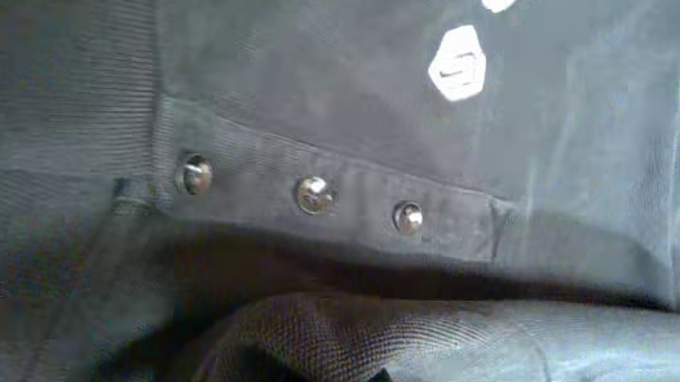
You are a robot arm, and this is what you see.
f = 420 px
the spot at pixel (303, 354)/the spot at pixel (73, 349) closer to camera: the spot at pixel (303, 354)
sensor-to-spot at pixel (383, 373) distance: 7.1 centimetres
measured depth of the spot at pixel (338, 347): 7.9 centimetres
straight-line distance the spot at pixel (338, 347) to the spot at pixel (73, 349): 7.2 centimetres
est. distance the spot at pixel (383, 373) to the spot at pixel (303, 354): 1.6 centimetres
